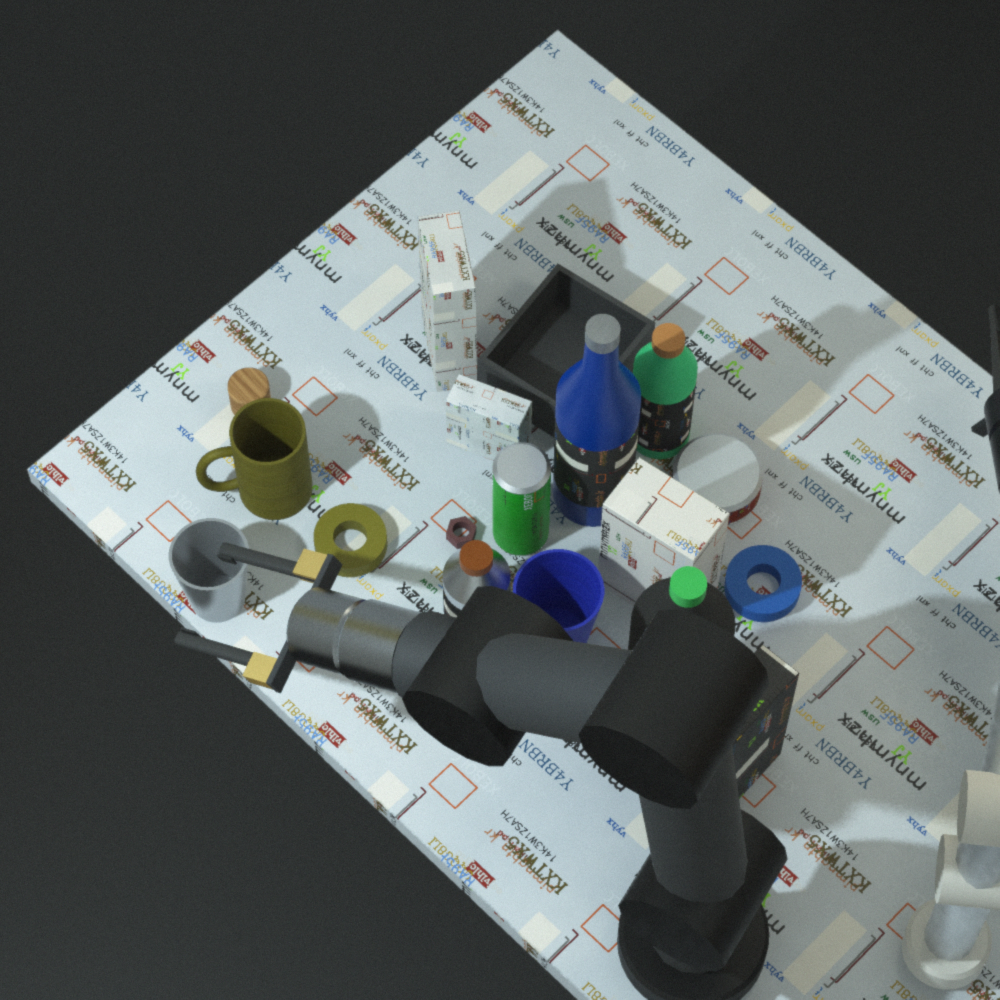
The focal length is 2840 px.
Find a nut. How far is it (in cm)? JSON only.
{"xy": [457, 525], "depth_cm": 267.4}
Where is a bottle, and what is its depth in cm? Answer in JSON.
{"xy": [594, 425], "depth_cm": 251.1}
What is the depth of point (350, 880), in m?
3.30
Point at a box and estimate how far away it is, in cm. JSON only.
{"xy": [485, 418], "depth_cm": 264.5}
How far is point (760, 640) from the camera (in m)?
2.63
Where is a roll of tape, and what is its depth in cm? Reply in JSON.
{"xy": [352, 521], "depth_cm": 266.4}
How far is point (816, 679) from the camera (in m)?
2.61
